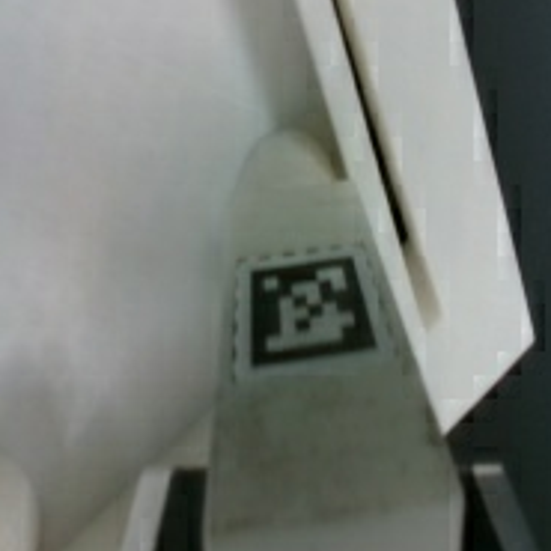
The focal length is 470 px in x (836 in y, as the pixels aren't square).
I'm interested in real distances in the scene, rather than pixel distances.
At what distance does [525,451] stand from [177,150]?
0.445ft

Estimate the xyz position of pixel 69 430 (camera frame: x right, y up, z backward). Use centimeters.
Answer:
(-6.4, -2.7, -15.0)

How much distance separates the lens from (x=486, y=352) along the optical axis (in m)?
0.12

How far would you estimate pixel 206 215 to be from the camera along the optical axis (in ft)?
0.45

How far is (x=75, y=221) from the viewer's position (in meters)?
0.14

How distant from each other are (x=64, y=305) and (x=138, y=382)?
2.5 centimetres

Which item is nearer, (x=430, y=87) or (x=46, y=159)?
(x=430, y=87)

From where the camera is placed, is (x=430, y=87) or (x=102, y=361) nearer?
(x=430, y=87)

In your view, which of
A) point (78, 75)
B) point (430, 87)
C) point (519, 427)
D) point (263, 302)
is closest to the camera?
point (263, 302)

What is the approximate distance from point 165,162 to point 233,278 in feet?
0.17

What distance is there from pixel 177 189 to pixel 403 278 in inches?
2.54

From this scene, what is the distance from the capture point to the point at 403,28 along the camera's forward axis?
0.10 meters

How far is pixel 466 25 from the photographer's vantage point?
0.432 ft

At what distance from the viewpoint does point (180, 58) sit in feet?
0.41

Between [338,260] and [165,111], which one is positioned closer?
[338,260]

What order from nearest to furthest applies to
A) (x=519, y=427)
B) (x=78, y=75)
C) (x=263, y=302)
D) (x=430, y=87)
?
1. (x=263, y=302)
2. (x=430, y=87)
3. (x=78, y=75)
4. (x=519, y=427)

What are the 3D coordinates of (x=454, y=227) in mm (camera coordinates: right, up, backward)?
(44, 7, -115)

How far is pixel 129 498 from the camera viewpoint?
0.500ft

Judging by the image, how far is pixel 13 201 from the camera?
5.24 inches

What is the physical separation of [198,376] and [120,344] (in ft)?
0.08

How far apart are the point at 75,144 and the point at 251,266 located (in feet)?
0.21

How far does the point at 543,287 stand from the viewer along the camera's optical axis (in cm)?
15.4

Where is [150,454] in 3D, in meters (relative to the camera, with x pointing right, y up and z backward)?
(-0.040, -0.032, -0.153)
